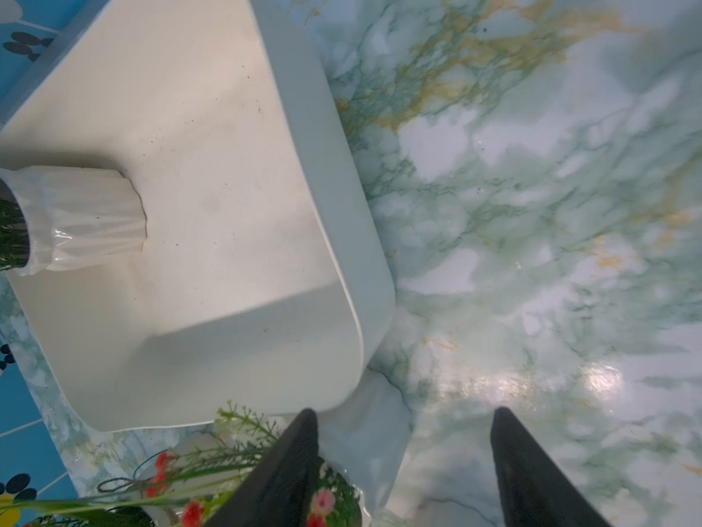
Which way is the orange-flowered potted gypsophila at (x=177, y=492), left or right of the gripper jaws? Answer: Easy: left.
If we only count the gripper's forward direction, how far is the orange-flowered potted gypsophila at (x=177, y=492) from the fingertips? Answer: About 0.9in.
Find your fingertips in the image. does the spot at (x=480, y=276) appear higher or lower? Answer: In the image, the spot at (x=480, y=276) appears higher than the fingertips.
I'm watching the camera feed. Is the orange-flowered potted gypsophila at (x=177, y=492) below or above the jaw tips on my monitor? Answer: The orange-flowered potted gypsophila at (x=177, y=492) appears below the jaw tips in the picture.
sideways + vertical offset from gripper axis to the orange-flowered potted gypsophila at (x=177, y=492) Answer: Move the gripper 4.6in left and 3.3in down.
